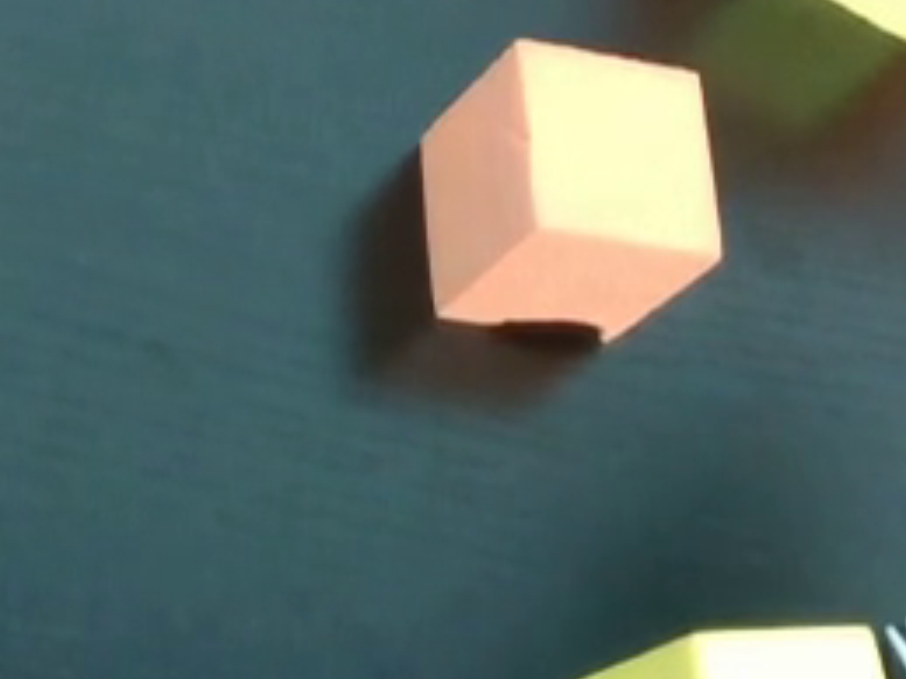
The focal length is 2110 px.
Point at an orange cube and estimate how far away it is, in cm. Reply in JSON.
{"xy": [568, 169], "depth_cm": 34.7}
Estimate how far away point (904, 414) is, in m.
0.41
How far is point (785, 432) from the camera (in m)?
0.40
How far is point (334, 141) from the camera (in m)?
0.38
